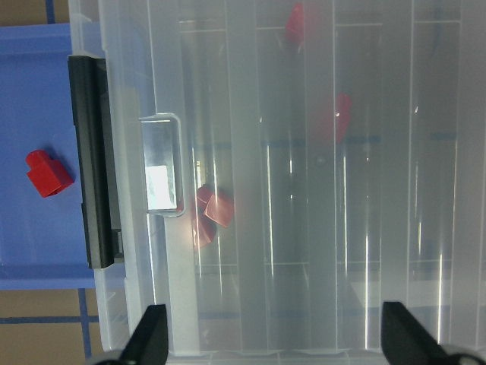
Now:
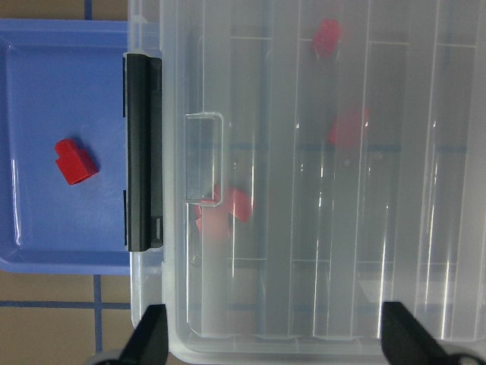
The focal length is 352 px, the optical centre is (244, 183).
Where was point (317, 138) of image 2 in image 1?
[284, 132]
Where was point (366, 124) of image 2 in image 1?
[337, 114]
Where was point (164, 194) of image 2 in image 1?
[123, 205]
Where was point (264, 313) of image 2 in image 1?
[241, 327]
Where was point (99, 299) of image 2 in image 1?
[85, 312]
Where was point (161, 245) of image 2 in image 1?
[123, 260]
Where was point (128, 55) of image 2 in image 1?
[70, 57]
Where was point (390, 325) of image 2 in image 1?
on the gripper
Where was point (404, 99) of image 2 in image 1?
[378, 83]
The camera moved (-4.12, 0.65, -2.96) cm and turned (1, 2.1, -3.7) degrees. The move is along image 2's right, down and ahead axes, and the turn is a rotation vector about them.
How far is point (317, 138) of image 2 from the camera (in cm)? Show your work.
Same point in image 1: (284, 132)
Lens distortion: small
With the camera's turn undone = (284, 132) rotated by (-1, -2.1, 3.7) degrees = (274, 141)
Disparity in x = 274 − 317 = -43 px
Pixels from centre = 274 − 244 = 30 px
Depth = (focal length × move right − pixels from centre × move ahead) / disparity = (352 × (-4.12) − 30 × (-2.96)) / (-43) = (-1450.24 − (-88.8)) / (-43) = -1361.44 / (-43) = 31.7 cm
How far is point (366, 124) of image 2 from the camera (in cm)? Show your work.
Same point in image 1: (337, 114)
Lens distortion: small
With the camera's turn undone = (337, 114) rotated by (-1, -2.1, 3.7) degrees = (327, 127)
Disparity in x = 327 − 366 = -39 px
Pixels from centre = 327 − 244 = 83 px
Depth = (focal length × move right − pixels from centre × move ahead) / disparity = (352 × (-4.12) − 83 × (-2.96)) / (-39) = (-1450.24 − (-245.68)) / (-39) = -1204.56 / (-39) = 30.9 cm
